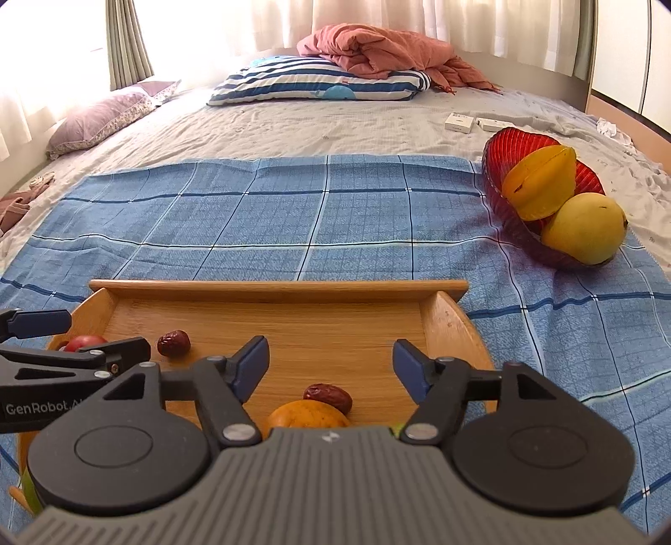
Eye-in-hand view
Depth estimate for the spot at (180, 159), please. approx. 57.2 centimetres
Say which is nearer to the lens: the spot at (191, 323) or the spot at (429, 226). the spot at (191, 323)
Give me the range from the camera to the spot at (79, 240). approx. 35.3 centimetres
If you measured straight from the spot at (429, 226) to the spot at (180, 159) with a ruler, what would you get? approx. 51.5 centimetres
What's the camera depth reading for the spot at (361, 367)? approx. 21.9 centimetres
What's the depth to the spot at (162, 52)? approx. 114.3 centimetres
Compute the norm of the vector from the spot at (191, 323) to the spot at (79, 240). approx. 28.7 centimetres
